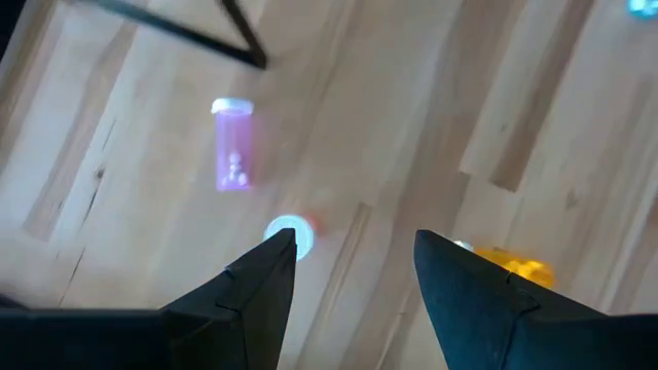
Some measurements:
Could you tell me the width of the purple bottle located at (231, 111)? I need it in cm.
2.7 centimeters.

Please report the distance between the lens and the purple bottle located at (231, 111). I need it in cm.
25.2 centimeters.

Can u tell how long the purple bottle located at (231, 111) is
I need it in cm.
7.0 centimeters.

